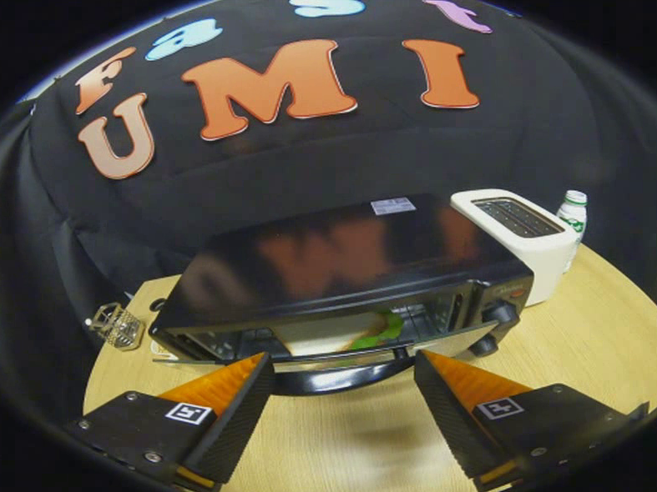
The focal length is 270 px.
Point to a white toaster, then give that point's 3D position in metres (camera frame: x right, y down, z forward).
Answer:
(520, 233), at (0.253, -0.025, 0.297)

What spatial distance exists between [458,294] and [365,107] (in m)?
0.535

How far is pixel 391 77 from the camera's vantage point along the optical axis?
0.497m

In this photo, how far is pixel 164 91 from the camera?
0.479 meters

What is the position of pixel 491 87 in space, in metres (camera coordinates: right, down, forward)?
(0.405, -0.482, 0.489)

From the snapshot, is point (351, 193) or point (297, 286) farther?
point (351, 193)

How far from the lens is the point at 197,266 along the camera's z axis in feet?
1.070

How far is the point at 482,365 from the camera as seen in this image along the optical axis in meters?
0.284

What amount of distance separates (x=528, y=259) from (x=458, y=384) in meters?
0.265

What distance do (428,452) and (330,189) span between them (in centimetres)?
64.7

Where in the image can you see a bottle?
(573,211)

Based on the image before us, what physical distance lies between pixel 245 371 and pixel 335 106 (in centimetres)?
60.9

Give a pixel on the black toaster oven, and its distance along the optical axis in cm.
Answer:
[343,278], 23.8 cm

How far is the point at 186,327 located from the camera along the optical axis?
0.219m

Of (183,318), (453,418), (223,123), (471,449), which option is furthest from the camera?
(223,123)

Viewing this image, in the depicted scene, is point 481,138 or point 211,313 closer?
point 211,313

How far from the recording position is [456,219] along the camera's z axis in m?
0.291

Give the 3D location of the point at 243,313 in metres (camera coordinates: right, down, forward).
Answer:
(-0.075, 0.067, 0.223)

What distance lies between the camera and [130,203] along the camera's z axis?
0.672 metres

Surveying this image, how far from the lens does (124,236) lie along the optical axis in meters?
0.743

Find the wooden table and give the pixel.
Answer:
(602,345)
